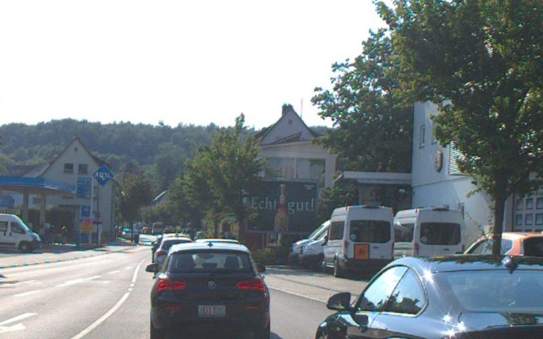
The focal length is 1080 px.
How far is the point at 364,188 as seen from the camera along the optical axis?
5732 centimetres

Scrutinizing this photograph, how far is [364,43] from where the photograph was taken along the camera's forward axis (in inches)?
2346

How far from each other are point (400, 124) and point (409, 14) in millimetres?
34809

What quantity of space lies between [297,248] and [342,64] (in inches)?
534

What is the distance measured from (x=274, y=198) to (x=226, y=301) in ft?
139

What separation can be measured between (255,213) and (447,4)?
128ft

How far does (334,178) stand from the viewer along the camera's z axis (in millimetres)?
63393

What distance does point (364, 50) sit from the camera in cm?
5986

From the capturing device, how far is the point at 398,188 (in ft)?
188

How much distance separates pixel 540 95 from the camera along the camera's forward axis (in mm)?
21550

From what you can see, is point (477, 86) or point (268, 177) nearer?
point (477, 86)

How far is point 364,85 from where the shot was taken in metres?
57.2

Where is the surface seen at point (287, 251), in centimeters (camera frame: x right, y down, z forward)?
(85, 415, 5707)

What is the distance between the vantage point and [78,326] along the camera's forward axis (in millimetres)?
18335

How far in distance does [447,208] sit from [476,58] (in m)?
24.4

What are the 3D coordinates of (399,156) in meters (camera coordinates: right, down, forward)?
(6.46, -0.61, 54.92)

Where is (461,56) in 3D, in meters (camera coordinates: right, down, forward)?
(3.22, -1.82, 18.65)

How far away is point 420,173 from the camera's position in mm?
52362

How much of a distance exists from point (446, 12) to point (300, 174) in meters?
45.0
